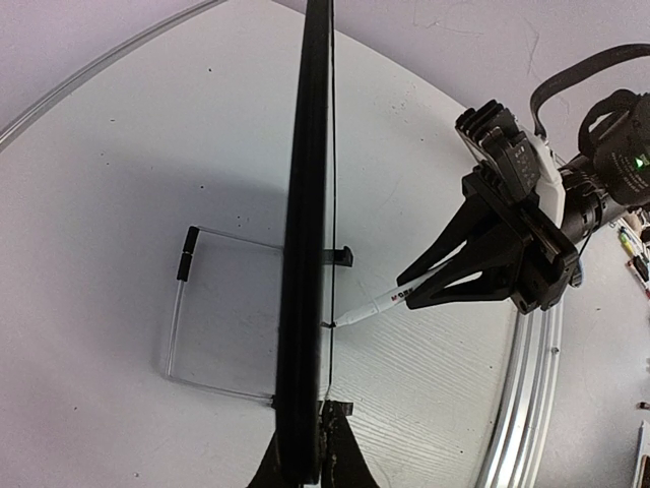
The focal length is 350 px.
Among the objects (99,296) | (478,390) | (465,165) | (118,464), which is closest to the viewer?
(118,464)

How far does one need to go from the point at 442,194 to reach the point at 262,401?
36.6cm

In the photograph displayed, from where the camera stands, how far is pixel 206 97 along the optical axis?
43.6 centimetres

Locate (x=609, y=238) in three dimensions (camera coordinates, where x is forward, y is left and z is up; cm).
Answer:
(60.3, -68.2, -0.1)

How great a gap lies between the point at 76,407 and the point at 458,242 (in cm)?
34.0

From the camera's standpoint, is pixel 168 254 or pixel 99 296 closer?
pixel 99 296

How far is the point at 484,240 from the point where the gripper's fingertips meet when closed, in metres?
0.154

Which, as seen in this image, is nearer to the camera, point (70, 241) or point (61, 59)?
point (70, 241)

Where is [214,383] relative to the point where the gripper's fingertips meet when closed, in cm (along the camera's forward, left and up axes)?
(19.0, 9.2, -7.9)

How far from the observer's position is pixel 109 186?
13.24 inches

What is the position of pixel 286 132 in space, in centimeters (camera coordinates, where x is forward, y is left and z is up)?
(44.5, 3.9, 14.0)

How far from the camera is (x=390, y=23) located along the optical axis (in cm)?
58.3

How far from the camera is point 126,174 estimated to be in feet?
1.146

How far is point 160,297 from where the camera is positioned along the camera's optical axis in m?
0.304

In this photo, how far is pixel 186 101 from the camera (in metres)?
0.423

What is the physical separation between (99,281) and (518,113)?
0.766m

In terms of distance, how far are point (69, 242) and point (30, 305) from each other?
78mm

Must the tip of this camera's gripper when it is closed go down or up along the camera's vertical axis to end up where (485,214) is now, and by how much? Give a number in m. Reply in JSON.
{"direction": "up", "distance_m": 0.067}

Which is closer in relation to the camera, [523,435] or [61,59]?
[523,435]

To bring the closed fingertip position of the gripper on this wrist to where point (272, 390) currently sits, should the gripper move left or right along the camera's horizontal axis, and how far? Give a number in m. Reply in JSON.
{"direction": "left", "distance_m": 0.041}

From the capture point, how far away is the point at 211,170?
0.384 meters

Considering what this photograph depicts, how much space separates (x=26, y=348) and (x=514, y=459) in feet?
1.789

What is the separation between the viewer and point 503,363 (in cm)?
38.0

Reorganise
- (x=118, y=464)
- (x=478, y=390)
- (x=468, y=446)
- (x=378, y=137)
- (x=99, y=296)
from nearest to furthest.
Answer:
(x=118, y=464) → (x=99, y=296) → (x=468, y=446) → (x=478, y=390) → (x=378, y=137)

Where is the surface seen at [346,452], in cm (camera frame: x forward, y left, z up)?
(6.6, -0.7, -4.7)

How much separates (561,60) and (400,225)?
1.549ft

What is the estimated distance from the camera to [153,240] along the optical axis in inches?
12.86
